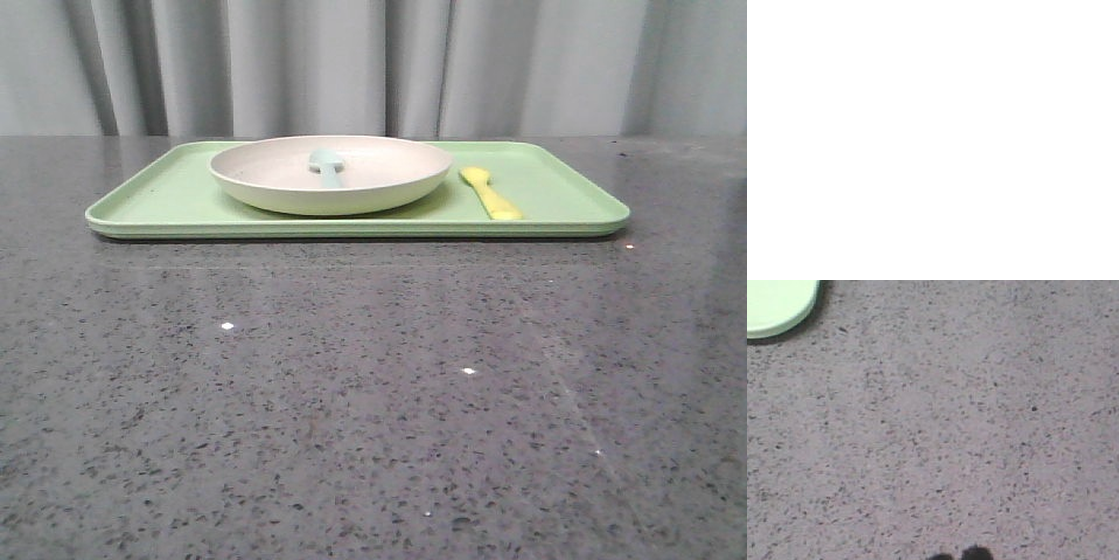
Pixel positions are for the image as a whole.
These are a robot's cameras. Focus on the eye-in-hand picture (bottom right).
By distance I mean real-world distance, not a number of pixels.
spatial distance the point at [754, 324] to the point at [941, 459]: 14.2 cm
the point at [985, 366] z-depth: 33.5 cm
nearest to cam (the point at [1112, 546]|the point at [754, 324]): The point at [1112, 546]
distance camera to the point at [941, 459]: 29.8 cm
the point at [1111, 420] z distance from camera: 31.1 cm
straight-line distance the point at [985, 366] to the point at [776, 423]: 11.9 cm
